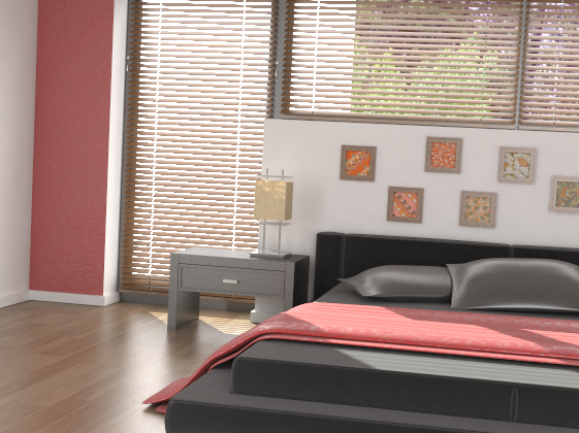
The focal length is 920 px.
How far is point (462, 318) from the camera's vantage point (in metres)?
3.85

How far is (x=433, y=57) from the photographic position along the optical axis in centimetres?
539

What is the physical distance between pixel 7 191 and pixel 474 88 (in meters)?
2.83

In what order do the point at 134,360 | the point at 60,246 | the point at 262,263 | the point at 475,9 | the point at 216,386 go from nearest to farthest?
the point at 216,386 < the point at 134,360 < the point at 262,263 < the point at 475,9 < the point at 60,246

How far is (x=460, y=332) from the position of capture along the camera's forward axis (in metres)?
3.41

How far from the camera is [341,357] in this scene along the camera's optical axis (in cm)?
312

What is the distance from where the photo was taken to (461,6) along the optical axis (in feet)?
17.5

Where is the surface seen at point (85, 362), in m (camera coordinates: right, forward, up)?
(-0.93, 4.21, -0.67)

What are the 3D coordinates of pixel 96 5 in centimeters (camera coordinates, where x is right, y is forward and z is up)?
(-118, 565, 129)

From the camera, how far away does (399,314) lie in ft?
12.7

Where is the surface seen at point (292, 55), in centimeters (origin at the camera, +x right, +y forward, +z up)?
(2, 557, 98)

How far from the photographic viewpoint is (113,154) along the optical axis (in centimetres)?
575

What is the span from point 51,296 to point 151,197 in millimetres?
876

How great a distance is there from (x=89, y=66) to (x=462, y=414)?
144 inches

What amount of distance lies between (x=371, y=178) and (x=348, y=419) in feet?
8.38

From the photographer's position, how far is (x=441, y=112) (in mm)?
5387

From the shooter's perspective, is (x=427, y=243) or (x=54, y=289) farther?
(x=54, y=289)

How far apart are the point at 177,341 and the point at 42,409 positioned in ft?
4.50

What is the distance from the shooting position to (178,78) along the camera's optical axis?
5.74m

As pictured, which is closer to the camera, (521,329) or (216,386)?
(216,386)

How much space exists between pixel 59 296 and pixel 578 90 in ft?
11.1

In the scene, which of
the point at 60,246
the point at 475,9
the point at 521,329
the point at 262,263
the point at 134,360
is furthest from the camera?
the point at 60,246
